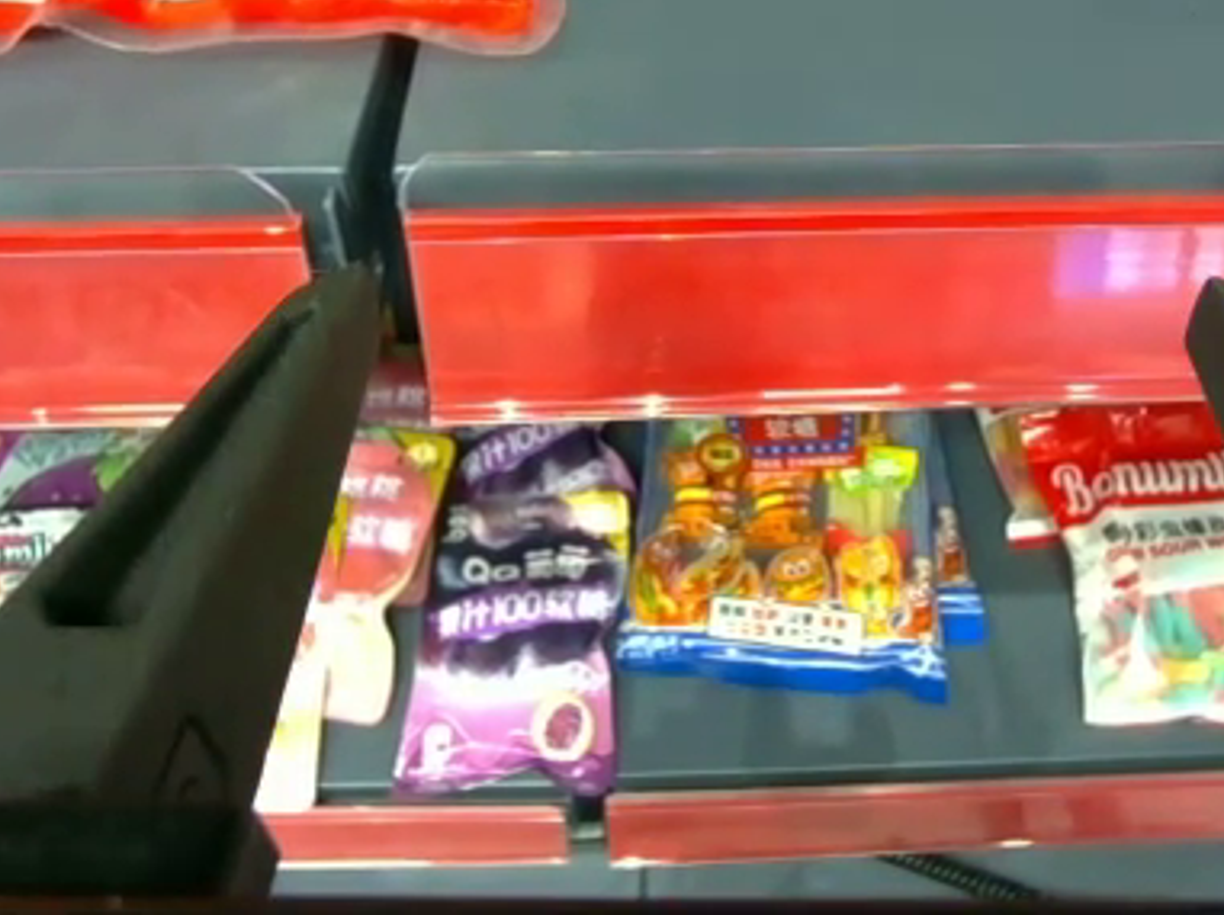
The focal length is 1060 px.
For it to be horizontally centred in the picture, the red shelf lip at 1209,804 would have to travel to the left.
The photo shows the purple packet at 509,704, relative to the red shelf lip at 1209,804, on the left.
